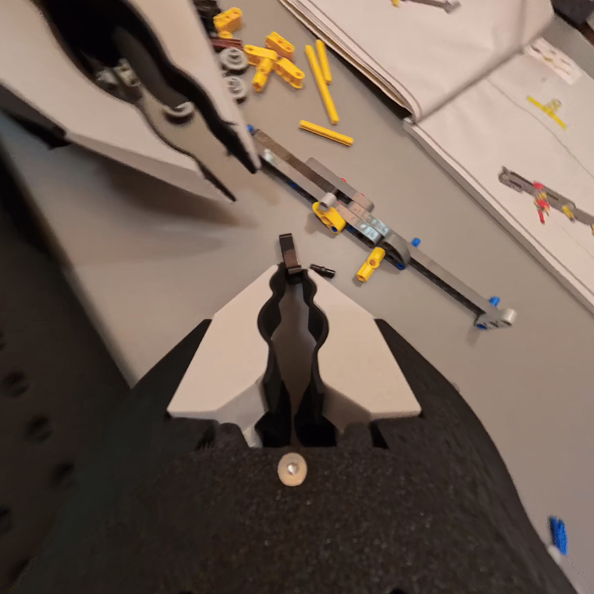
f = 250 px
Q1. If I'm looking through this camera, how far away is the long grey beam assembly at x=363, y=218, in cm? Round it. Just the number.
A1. 16

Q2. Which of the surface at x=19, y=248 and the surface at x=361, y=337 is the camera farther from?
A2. surface at x=19, y=248

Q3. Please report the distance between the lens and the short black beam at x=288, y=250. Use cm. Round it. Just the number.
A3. 15

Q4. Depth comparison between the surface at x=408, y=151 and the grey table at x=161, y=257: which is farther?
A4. surface at x=408, y=151

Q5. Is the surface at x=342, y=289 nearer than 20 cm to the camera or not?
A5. Yes.

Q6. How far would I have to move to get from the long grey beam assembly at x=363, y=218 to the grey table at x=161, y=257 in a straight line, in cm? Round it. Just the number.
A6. 13

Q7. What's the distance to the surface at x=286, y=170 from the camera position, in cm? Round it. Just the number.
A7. 16

